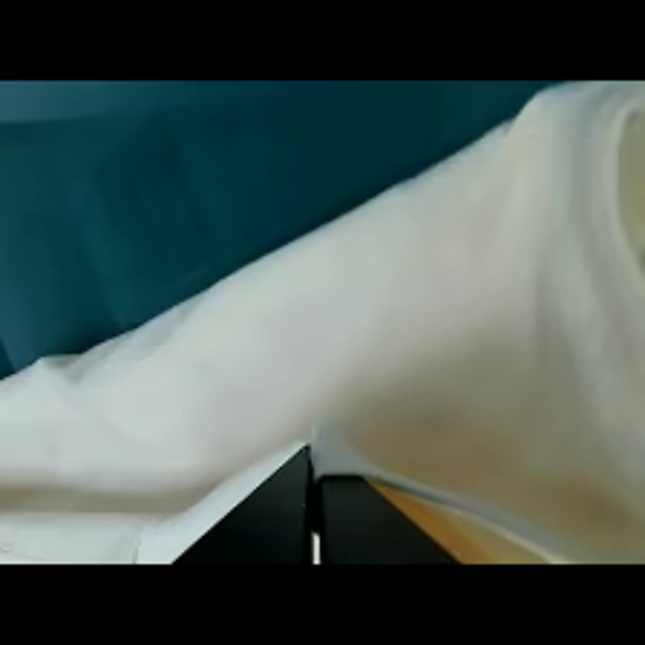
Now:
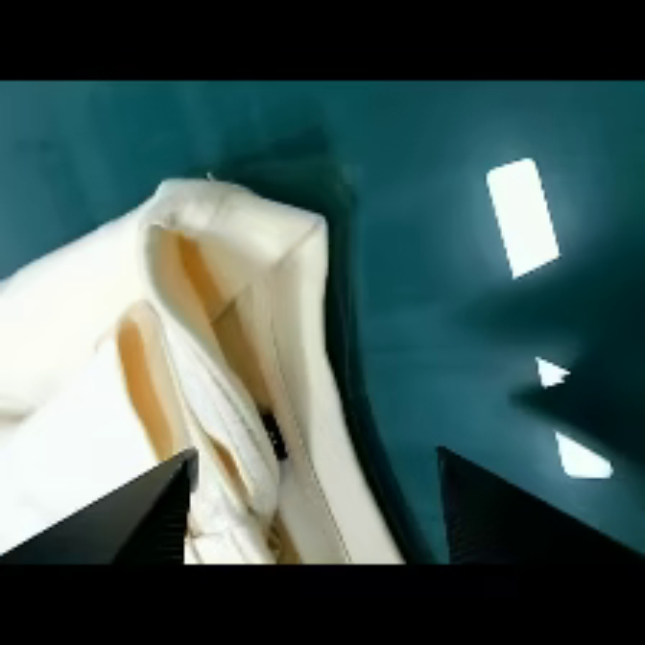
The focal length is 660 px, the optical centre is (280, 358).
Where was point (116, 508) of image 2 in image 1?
on the gripper
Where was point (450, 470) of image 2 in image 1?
on the gripper
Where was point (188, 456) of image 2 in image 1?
on the gripper
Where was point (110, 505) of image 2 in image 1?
on the gripper
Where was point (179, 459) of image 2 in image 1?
on the gripper
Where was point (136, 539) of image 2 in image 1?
on the gripper
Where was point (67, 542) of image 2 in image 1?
on the gripper
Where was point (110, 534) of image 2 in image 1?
on the gripper
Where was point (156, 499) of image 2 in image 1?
on the gripper
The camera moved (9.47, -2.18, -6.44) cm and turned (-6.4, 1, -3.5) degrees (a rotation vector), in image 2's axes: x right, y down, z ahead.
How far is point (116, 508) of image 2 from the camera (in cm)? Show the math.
Match in image 1: it moves with the camera, so can't triangulate
Depth by eye ≈ 12.9 cm
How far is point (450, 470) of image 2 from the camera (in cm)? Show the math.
Match in image 1: it moves with the camera, so can't triangulate
Depth by eye ≈ 15.3 cm
